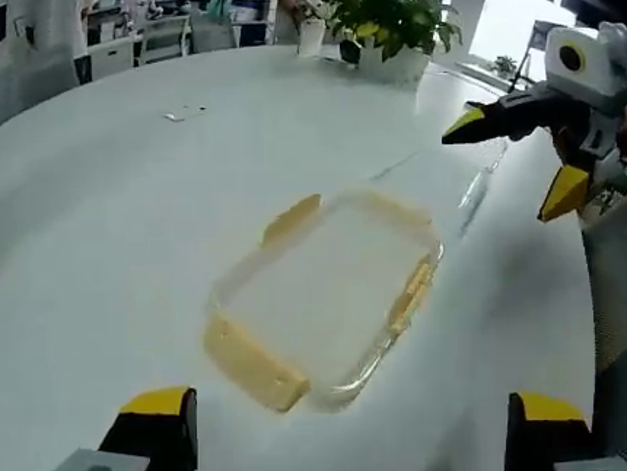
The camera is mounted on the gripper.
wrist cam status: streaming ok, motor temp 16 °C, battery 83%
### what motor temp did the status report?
16 °C

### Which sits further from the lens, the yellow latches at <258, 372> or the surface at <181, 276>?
the surface at <181, 276>

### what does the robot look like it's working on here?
It seems to be about to handle the clear plastic piece with yellow clips.

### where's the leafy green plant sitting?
It's in a white pot at the far edge of the table.

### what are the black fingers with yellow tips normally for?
Gripping and picking up objects

